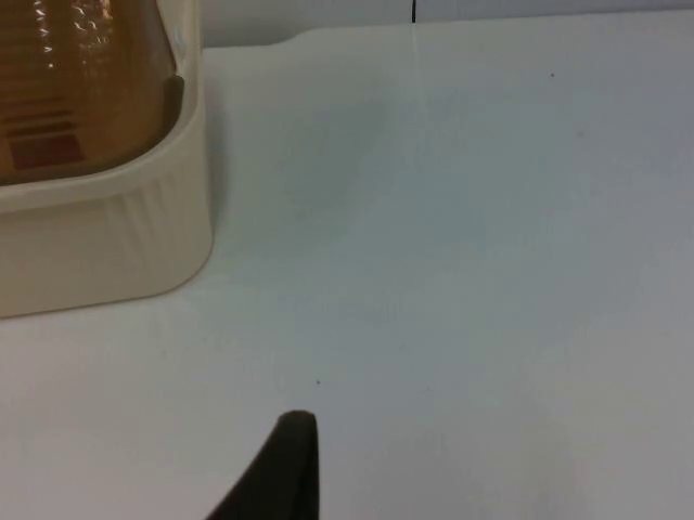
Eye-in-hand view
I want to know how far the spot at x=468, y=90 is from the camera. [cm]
approx. 65.0 cm
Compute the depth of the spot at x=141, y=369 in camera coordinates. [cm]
approx. 45.6 cm
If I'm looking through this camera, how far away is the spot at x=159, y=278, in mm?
approx. 482 mm
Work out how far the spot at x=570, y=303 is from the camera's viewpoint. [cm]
approx. 47.7 cm
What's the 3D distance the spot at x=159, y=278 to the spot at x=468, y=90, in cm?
approx. 35.8 cm
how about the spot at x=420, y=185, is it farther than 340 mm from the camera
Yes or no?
yes
